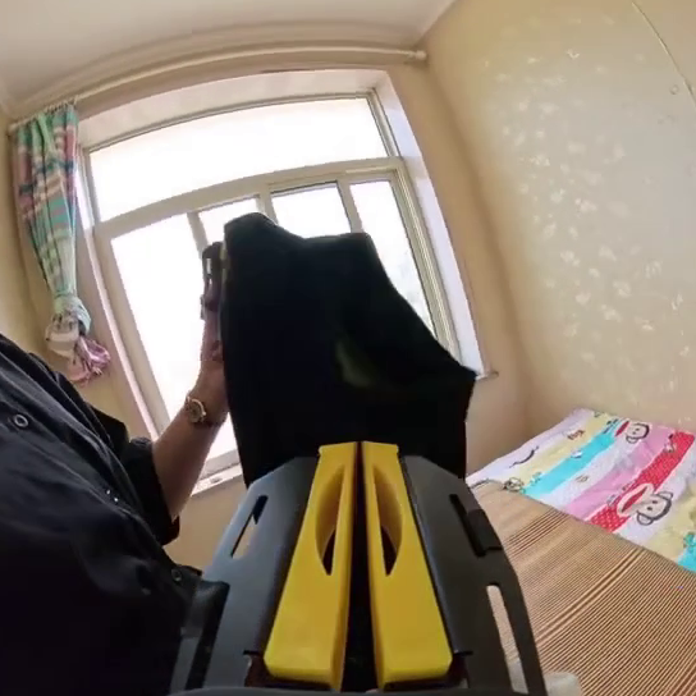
Question: Is the surface at (133, 306) farther from the camera than the surface at (419, 297), or is it the other way around?
(A) the surface at (419, 297) (B) the surface at (133, 306)
Answer: A

Question: Which is closer to where the photo was taken from, the surface at (334, 173) or the surface at (92, 206)?
(A) the surface at (92, 206) (B) the surface at (334, 173)
Answer: A

Question: What's the distance between the surface at (452, 246) and the surface at (334, 173)?
(A) 0.95 metres (B) 0.45 metres (C) 0.10 metres (D) 0.21 metres
Answer: A

Question: The surface at (238, 186) is less than 4 metres from camera, true?
(A) No (B) Yes
Answer: B

Question: What distance is the surface at (452, 246) from the camera at?
(A) 3.30 metres (B) 2.35 metres
Answer: B

Question: What distance separates the surface at (514, 360) from the camera?
(A) 10.94 metres (B) 5.16 metres (C) 2.44 metres
Answer: C

Question: Give the 3D distance separating the surface at (133, 306) and the surface at (92, 206).
(A) 0.75 metres (B) 1.13 metres (C) 0.50 metres (D) 0.33 metres
Answer: A

